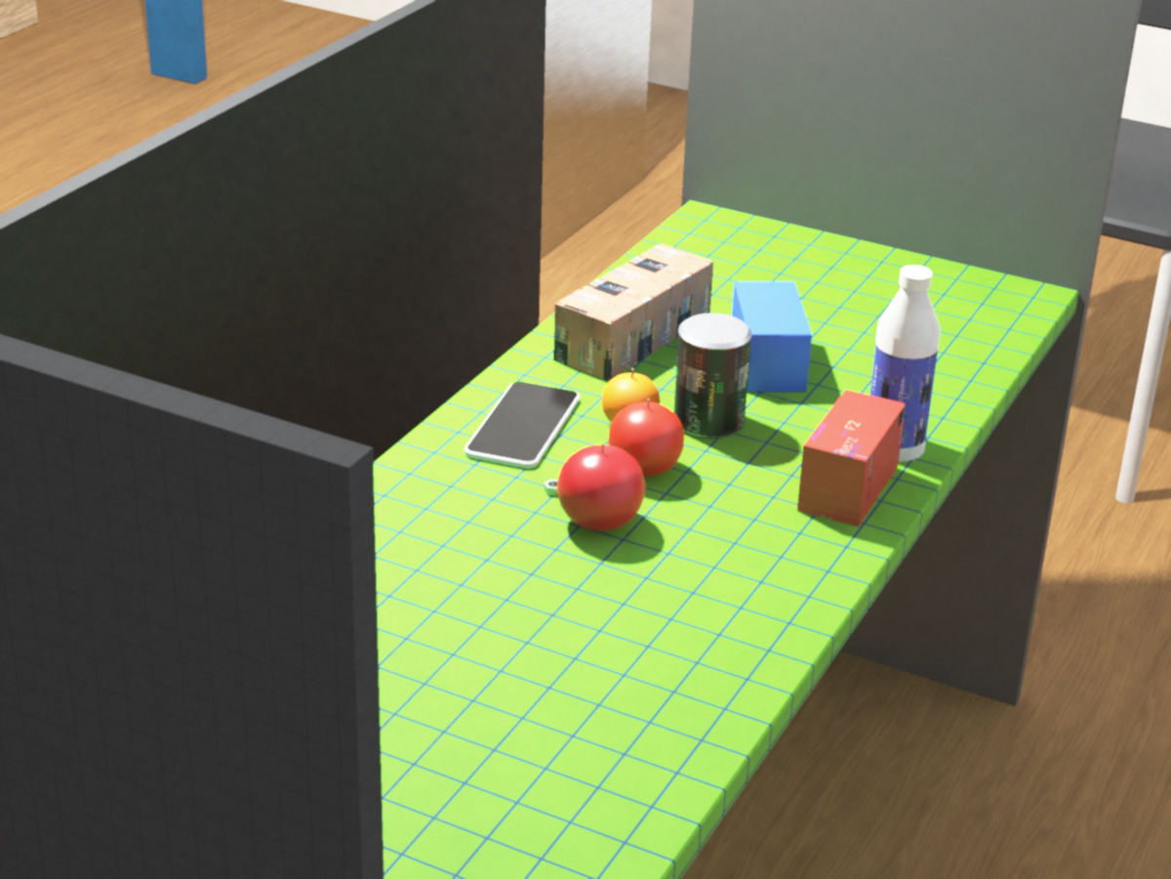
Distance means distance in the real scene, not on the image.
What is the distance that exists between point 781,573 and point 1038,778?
87.2 centimetres

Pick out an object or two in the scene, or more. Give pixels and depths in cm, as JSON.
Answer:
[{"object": "bottle", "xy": [908, 356], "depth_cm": 198.4}, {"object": "can", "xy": [712, 375], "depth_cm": 203.0}]

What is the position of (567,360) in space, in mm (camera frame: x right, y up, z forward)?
(-20, 85, 2193)

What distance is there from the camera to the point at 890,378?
2.002 meters

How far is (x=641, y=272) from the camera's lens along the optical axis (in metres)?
2.240

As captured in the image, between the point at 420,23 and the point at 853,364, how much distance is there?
0.626 m

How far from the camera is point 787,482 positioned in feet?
6.567

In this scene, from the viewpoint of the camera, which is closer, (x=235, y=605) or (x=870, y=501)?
(x=235, y=605)

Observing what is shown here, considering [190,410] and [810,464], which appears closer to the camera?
[190,410]

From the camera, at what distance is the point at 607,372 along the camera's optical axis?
2.164 metres

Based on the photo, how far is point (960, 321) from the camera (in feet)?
7.604

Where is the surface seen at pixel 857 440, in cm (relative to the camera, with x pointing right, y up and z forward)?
(25.9, -0.1, 192.9)

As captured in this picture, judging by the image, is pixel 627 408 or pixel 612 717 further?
pixel 627 408

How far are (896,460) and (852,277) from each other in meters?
0.445

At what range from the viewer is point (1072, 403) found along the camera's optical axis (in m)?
3.428

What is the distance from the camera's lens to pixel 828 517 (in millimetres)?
1944

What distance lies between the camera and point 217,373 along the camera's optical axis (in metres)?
2.120

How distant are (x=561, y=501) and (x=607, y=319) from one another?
0.309m
